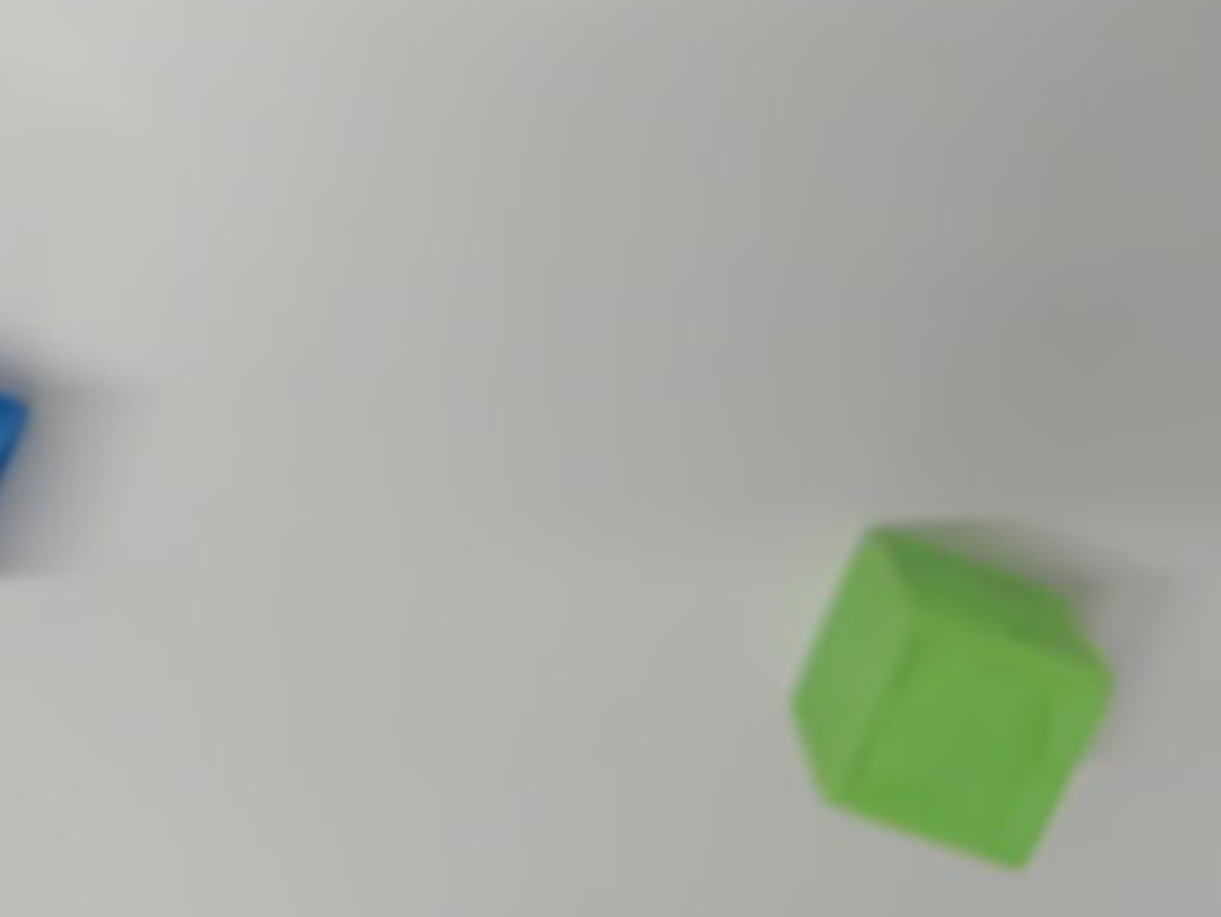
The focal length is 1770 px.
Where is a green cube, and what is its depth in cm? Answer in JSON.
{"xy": [949, 705], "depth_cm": 42.0}
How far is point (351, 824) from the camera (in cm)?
48.0
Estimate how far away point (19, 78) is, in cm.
42.4
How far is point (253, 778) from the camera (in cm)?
47.5
